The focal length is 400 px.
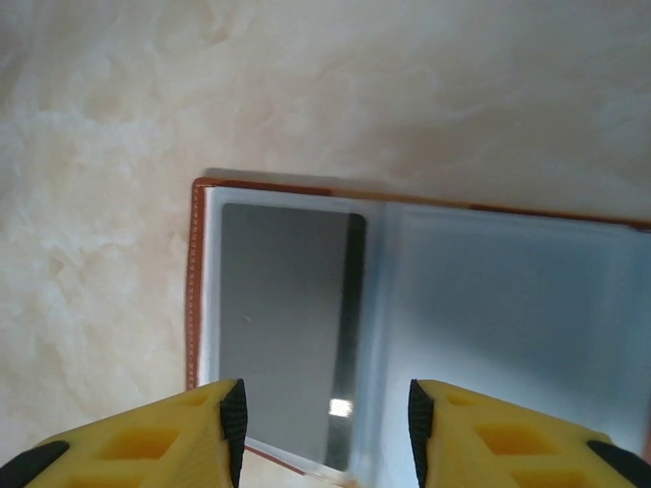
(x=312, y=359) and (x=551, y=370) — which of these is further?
(x=312, y=359)

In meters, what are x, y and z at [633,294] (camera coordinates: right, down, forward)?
(0.071, 0.011, 0.091)

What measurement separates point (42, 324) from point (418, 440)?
22.1 cm

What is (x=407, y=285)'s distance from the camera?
0.376ft

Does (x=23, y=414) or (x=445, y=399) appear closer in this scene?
(x=445, y=399)

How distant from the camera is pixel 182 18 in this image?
0.15 metres

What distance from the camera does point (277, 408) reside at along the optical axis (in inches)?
5.51

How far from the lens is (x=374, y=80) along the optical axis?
121 mm

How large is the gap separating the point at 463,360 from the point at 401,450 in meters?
0.04

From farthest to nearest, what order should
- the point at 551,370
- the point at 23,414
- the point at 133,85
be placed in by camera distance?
the point at 23,414 → the point at 133,85 → the point at 551,370

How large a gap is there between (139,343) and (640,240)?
0.19m

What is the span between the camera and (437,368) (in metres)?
0.11

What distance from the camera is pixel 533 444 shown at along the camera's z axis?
2.64 inches

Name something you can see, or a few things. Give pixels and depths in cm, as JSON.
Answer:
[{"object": "grey card", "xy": [285, 314], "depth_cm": 13.4}]

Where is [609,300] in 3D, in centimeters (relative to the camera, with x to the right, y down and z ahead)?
(6.7, 1.2, 9.3)

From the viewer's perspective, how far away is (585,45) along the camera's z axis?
9.7 cm

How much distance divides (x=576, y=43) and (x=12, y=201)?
264mm

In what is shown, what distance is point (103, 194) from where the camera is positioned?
18.3 centimetres
